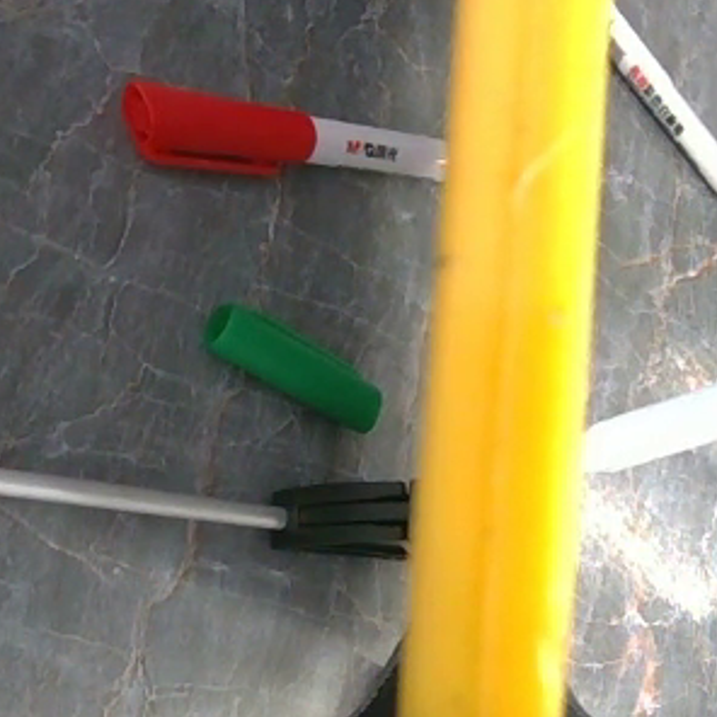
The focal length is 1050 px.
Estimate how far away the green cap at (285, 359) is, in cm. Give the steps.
Physical size ~ 4.4 cm
Endpoints: (209, 317), (378, 412)
Size in the image = sqrt((378 - 209)**2 + (412 - 317)**2) = 194 px
Depth = focal length * physical size / size in the image = 1050 * 4.4 / 194 = 23.8 cm
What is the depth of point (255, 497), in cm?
22.6
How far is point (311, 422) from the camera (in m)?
0.237
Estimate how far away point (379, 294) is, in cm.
25.3
